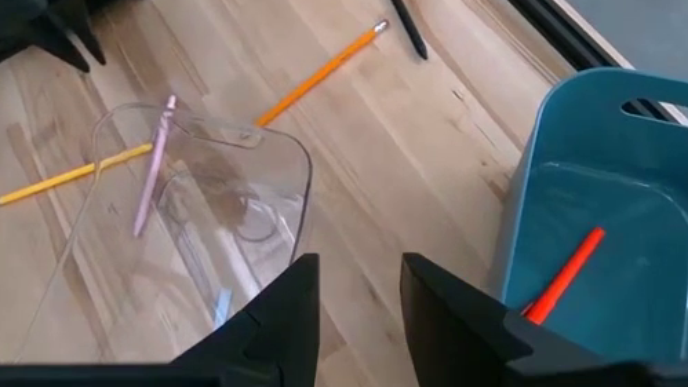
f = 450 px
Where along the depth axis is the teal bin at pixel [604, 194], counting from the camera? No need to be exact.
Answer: around 40 cm
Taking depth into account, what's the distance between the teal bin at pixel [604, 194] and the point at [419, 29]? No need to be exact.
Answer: around 24 cm
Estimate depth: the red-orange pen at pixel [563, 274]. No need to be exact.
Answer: around 38 cm
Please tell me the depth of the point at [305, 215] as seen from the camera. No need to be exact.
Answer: around 41 cm
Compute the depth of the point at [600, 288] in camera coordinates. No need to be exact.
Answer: around 38 cm
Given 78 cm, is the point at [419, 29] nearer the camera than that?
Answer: yes
